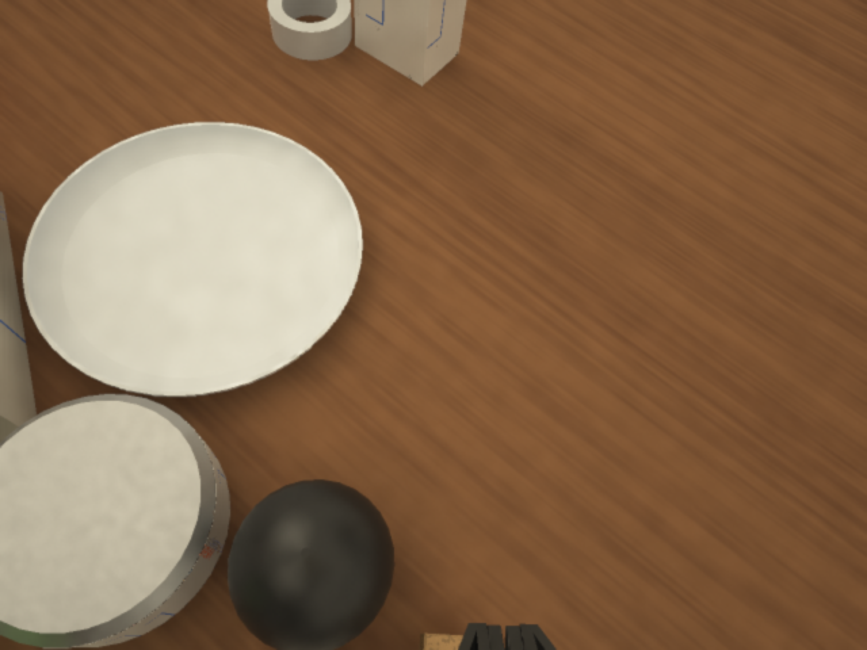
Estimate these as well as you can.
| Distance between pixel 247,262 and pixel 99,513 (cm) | 13.0 centimetres |
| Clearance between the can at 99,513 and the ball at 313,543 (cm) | 0.9 centimetres |
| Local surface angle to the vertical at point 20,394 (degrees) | 0 degrees |
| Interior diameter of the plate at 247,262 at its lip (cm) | 14.7 centimetres |
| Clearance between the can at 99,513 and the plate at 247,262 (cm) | 0.7 centimetres |
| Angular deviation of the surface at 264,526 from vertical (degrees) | 53 degrees |
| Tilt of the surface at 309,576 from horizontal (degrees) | 12 degrees |
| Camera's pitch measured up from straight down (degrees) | 27 degrees |
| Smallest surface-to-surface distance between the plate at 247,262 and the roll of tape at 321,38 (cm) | 7.0 centimetres |
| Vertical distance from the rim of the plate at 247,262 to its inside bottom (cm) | 1.0 centimetres |
